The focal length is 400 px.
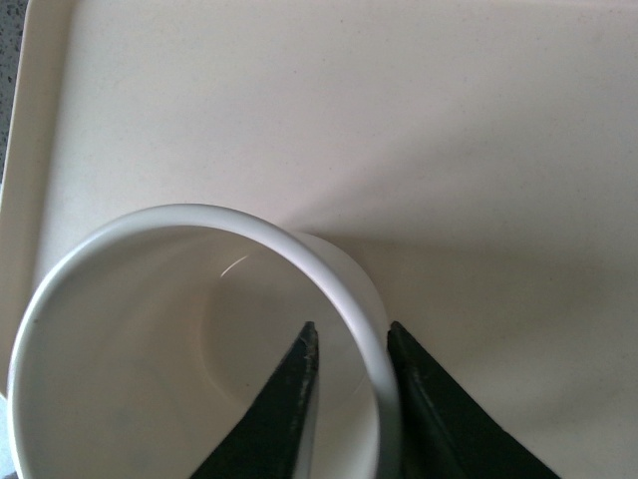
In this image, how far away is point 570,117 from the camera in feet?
0.505

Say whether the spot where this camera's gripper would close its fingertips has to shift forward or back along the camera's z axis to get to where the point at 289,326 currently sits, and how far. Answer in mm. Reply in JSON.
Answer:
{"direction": "forward", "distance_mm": 72}

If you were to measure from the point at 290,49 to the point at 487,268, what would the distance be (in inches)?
4.99

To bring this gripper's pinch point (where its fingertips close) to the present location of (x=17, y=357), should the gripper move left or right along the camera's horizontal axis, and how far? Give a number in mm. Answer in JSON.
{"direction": "left", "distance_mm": 77}

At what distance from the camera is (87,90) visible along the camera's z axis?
196 millimetres

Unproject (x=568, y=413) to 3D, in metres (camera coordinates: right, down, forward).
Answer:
(0.096, 0.066, 0.152)

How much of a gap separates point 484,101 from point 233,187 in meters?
0.112

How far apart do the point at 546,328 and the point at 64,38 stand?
0.853ft

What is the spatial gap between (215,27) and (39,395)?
6.46 inches

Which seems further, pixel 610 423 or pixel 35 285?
pixel 35 285

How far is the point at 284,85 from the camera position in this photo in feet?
0.576

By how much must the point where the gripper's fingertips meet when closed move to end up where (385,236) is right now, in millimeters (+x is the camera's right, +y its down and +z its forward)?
(20, -26, 66)

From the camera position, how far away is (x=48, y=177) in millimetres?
198

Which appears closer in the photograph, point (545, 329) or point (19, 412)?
point (19, 412)

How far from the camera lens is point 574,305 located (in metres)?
0.152

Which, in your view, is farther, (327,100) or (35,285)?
(35,285)

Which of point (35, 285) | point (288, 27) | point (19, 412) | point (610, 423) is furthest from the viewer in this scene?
point (35, 285)

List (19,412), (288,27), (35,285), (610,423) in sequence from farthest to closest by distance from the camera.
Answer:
(35,285) > (288,27) > (610,423) > (19,412)

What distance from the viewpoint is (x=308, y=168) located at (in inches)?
6.82

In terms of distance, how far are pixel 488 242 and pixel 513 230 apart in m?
0.011

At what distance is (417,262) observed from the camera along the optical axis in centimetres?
16.4

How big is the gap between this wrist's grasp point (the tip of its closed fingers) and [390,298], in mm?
69

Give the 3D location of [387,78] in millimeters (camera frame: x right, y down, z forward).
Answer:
(29, -70, 167)

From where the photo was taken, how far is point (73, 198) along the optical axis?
19.6cm

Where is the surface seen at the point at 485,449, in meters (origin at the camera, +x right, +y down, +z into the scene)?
(0.026, 0.032, 0.061)

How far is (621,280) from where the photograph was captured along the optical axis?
150 mm

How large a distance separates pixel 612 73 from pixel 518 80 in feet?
0.110
